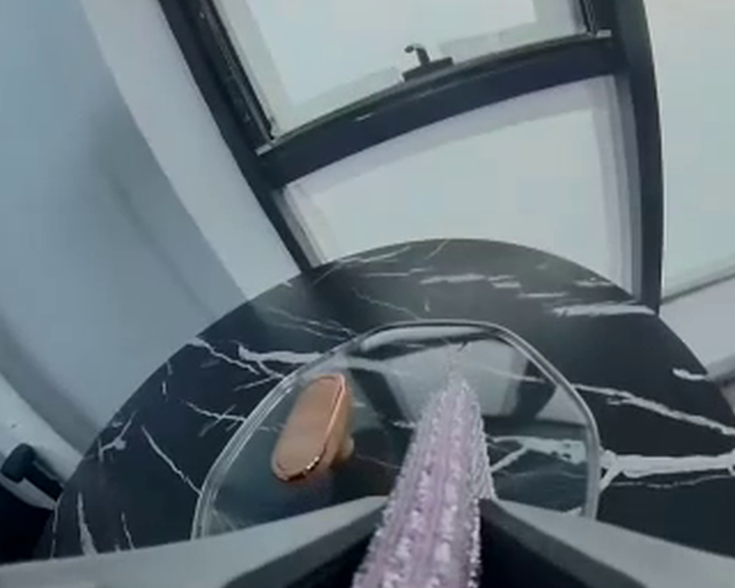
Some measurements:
Taking the purple scrubber at 426,520 as the reference, the spot at pixel 690,451 is farther away by 5.5cm.
The range from the camera to the spot at pixel 138,352 is 75.7cm.
The straight-line distance between the spot at pixel 690,451 and the purple scrubber at 426,520 is 17.2cm.
The spot at pixel 694,240 appears at a camera distance of 81.1cm.
Looking through the camera, the spot at pixel 155,428 is about 43.1cm away.
The camera sees the spot at pixel 311,352 at a depth of 39.5cm.
From the lens, the spot at pixel 302,453 is about 17.7cm away.
